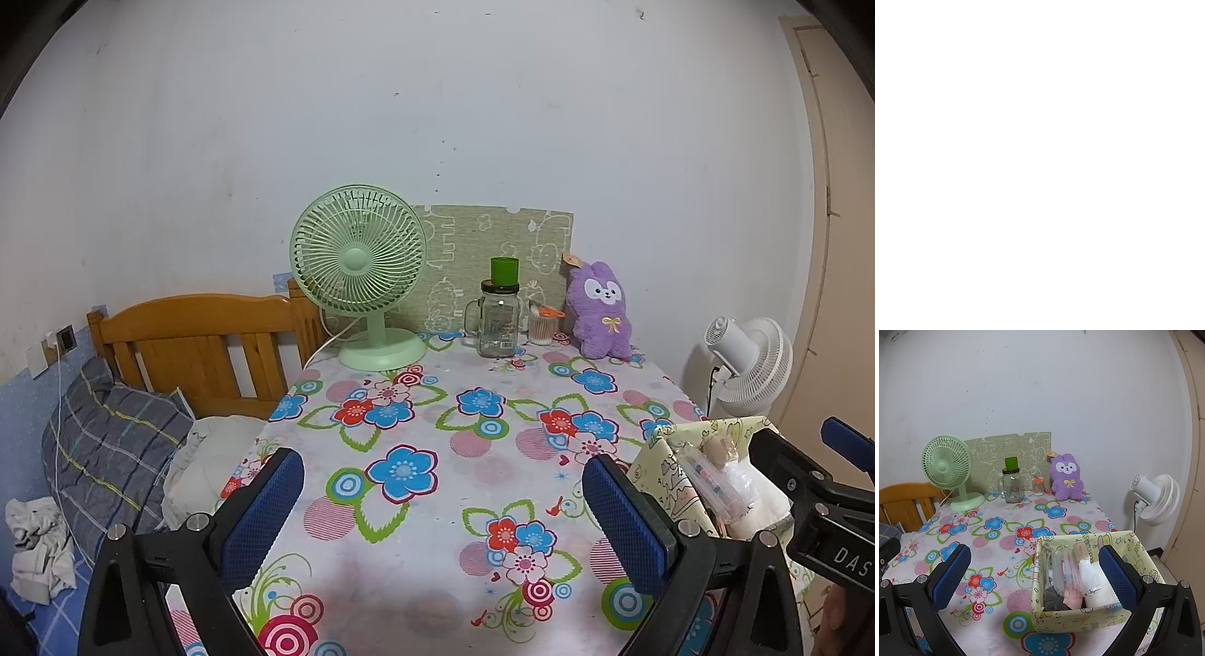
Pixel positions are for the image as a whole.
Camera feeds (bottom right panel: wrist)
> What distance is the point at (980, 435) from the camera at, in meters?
0.66 meters
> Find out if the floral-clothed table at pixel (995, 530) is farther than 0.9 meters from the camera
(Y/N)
N
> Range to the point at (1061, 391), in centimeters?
61 centimeters
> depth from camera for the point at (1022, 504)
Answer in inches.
25 inches
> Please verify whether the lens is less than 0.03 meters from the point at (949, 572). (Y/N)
N
